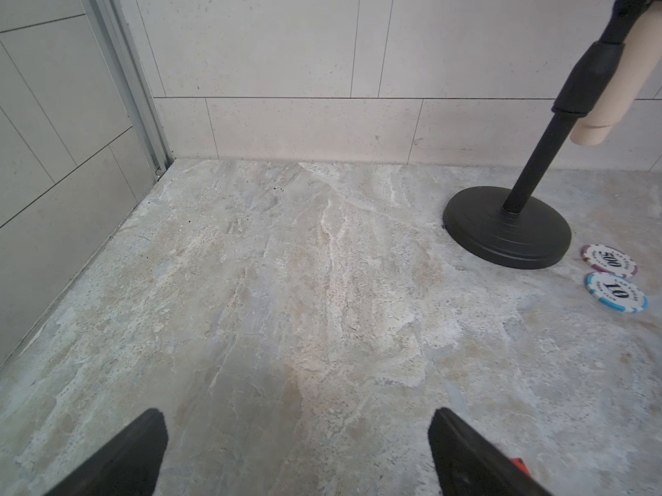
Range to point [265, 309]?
241 mm.
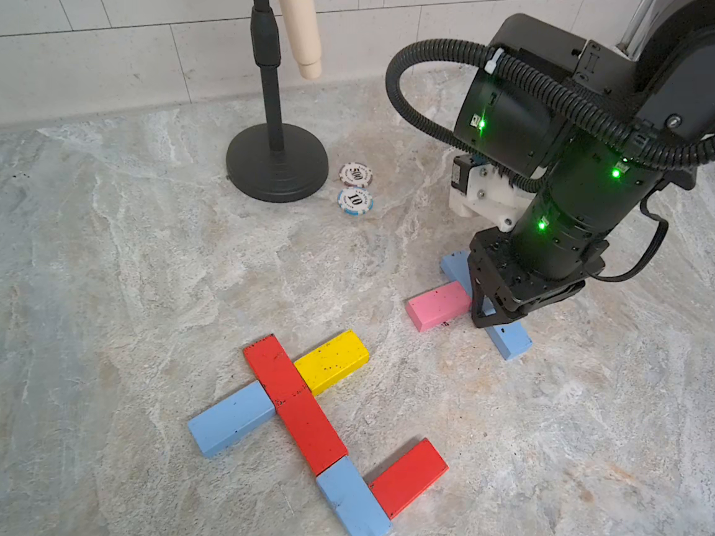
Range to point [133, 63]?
559 mm.
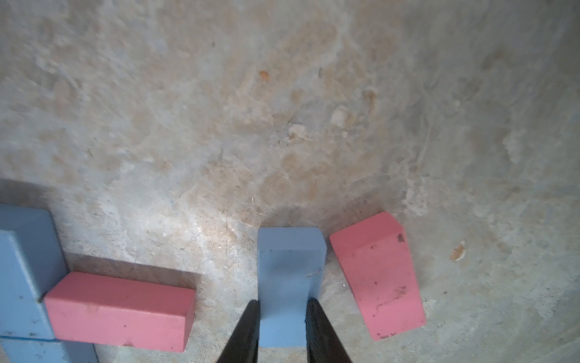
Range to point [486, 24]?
67 mm.
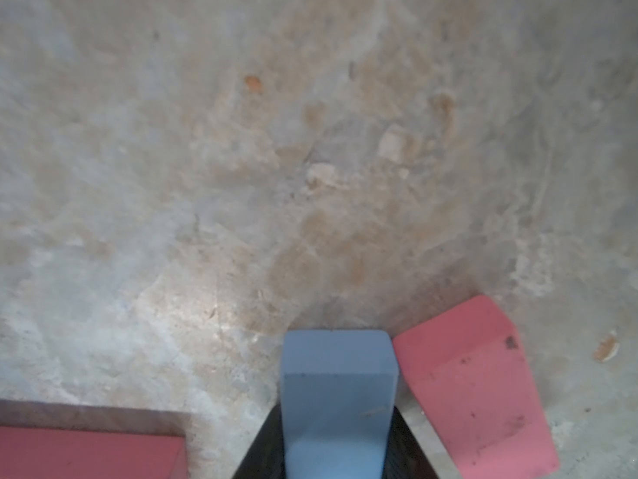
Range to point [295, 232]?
71 mm.
